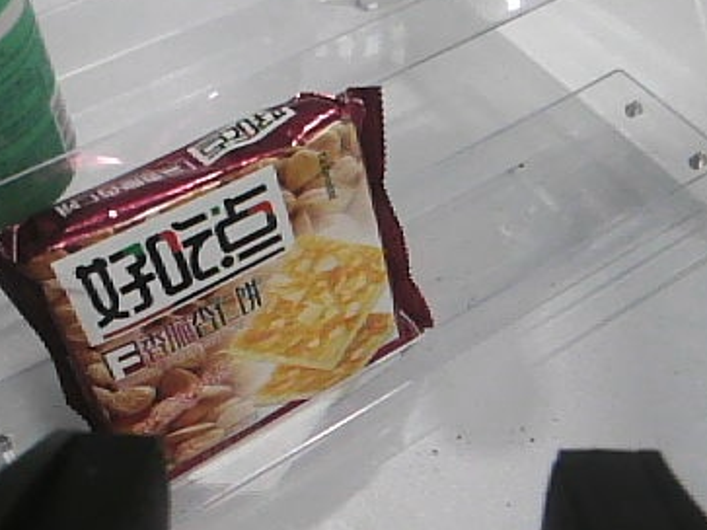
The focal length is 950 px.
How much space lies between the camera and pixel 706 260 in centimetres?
45.1

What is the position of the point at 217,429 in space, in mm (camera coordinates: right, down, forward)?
(-52, 63, 362)

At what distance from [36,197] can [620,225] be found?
0.276 metres

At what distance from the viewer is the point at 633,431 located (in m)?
0.396

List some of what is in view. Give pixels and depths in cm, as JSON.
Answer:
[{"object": "red cracker packet", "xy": [217, 281], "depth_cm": 33.1}]

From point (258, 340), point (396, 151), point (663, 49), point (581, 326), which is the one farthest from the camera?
point (663, 49)

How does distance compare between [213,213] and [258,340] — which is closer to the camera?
[213,213]

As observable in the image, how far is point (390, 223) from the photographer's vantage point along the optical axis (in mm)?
372

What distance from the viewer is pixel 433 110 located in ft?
1.700

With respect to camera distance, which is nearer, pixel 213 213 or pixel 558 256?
pixel 213 213

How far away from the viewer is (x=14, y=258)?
11.91 inches

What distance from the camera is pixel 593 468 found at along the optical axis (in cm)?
10.7

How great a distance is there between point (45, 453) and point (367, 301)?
0.899 feet

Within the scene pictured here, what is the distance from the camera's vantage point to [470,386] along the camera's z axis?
0.411m

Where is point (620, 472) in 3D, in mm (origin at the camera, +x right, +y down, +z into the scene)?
(30, 23, 106)

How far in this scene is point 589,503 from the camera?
0.100 metres

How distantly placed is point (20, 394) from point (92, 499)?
334 mm

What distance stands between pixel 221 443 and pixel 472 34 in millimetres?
197
